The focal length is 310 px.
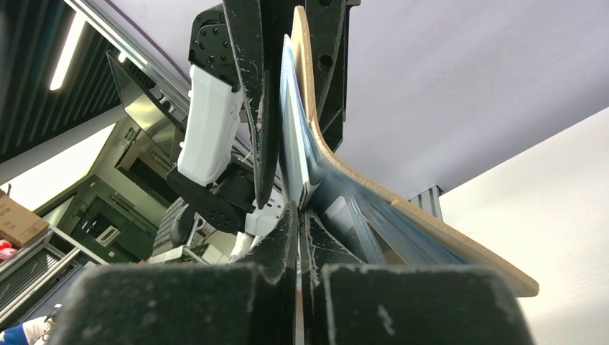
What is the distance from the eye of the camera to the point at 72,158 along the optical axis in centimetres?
399.6

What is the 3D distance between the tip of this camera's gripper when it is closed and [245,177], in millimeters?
338

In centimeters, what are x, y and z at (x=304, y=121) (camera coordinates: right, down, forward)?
(0.1, -2.1, 12.6)

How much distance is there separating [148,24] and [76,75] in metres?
3.405

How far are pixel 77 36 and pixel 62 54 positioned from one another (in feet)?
0.741

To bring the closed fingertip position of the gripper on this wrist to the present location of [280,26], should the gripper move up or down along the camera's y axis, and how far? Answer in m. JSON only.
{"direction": "up", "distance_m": 0.103}

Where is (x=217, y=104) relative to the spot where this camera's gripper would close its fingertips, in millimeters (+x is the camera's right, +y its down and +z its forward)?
(-95, -95, 200)

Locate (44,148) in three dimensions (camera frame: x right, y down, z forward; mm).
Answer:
(-3006, -294, 3583)

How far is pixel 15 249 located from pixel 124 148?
78.88 inches

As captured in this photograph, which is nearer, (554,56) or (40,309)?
(554,56)

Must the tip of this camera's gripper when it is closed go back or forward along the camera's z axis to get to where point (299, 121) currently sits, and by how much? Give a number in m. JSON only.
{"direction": "back", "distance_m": 0.022}

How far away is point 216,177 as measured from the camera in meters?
0.446

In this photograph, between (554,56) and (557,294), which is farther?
(554,56)

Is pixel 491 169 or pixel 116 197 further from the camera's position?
pixel 116 197

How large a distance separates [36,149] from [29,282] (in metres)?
1.499

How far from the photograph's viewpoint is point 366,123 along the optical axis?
2.229 feet

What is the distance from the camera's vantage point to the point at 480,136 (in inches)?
24.80

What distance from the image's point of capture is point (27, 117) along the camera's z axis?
3.103 metres

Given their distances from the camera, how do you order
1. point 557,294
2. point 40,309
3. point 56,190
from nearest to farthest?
point 557,294, point 40,309, point 56,190

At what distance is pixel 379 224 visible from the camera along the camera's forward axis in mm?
116

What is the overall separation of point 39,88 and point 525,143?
151.69 inches

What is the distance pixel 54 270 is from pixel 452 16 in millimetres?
3906

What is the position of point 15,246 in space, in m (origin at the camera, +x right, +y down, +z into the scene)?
(-2.553, 0.650, 2.737)

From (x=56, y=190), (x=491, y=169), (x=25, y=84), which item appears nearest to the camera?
(x=491, y=169)

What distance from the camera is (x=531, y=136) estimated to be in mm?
602

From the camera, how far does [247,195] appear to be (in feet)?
1.500

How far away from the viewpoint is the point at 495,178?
59.4 cm
